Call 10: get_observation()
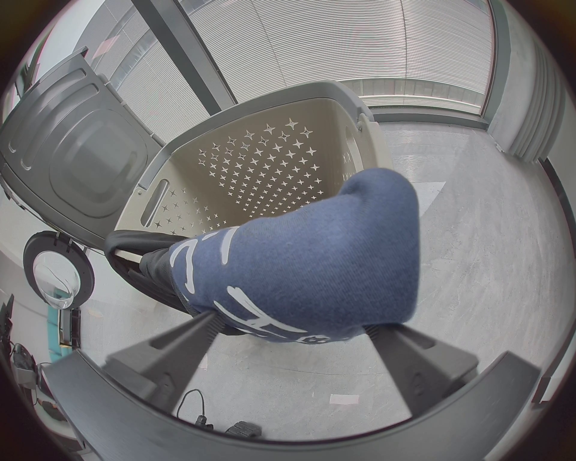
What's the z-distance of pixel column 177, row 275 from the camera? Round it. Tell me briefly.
8 centimetres or so.

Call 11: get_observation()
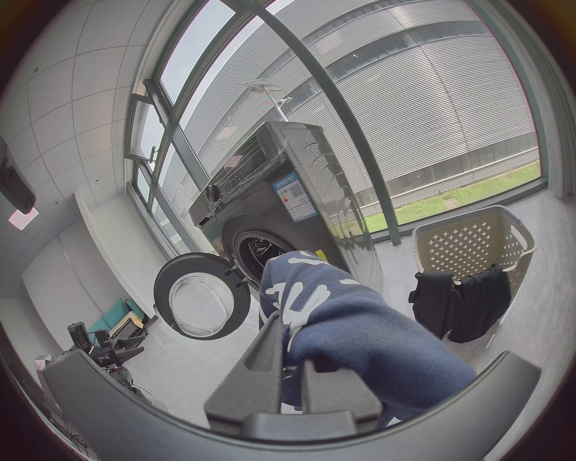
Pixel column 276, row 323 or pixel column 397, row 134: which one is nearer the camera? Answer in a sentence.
Pixel column 276, row 323 is the nearer one.

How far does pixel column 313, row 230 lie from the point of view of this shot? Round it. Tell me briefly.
38 centimetres or so.

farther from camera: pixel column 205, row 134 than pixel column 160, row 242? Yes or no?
no

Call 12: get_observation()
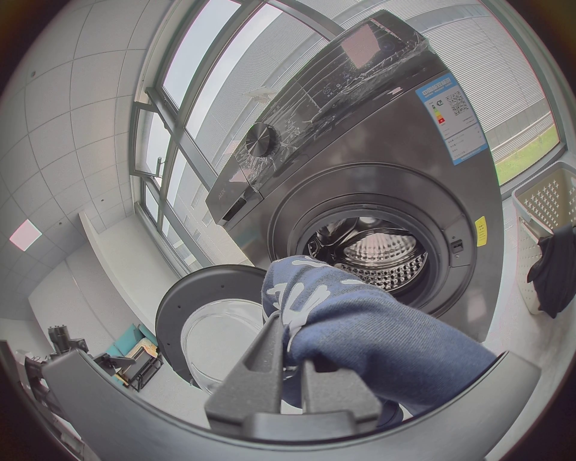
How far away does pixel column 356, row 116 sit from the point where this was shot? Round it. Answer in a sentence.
Pixel column 356, row 116 sits about 17 centimetres away.

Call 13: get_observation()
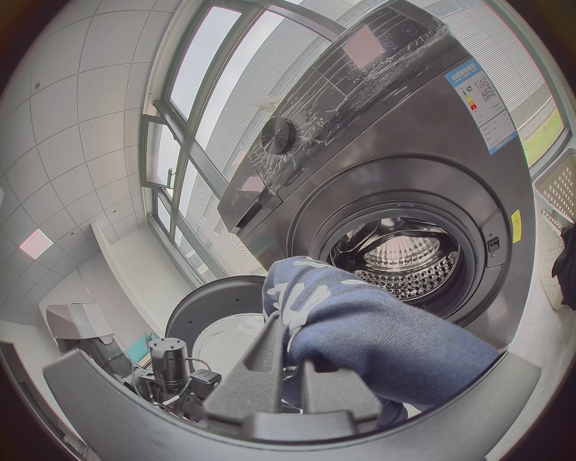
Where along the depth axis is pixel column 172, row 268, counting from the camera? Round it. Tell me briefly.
Close to 309 centimetres.

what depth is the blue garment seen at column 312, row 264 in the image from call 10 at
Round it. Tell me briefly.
About 5 centimetres from the camera.

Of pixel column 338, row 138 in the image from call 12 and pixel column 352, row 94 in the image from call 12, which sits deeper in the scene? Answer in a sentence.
Pixel column 338, row 138 in the image from call 12 sits farther back.

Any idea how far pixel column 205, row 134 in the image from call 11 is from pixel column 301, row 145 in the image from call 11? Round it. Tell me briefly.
~152 centimetres

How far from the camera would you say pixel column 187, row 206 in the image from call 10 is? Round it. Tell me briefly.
Roughly 33 centimetres from the viewpoint.

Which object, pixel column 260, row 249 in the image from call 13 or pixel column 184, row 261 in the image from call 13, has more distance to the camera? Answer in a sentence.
My answer is pixel column 184, row 261 in the image from call 13.

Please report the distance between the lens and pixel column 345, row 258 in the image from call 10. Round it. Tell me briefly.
Approximately 5 centimetres.

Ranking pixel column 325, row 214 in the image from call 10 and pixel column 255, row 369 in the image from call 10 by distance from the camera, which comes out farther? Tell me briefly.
Probably pixel column 255, row 369 in the image from call 10.

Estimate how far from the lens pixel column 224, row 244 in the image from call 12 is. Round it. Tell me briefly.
Maybe 199 centimetres.

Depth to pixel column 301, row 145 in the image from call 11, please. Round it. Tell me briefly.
Roughly 36 centimetres from the viewpoint.

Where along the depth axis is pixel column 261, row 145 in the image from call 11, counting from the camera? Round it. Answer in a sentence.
That's 32 centimetres.

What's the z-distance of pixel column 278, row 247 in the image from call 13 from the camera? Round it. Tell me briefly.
About 36 centimetres from the camera.

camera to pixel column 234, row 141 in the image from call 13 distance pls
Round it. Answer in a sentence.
The depth is 120 centimetres.

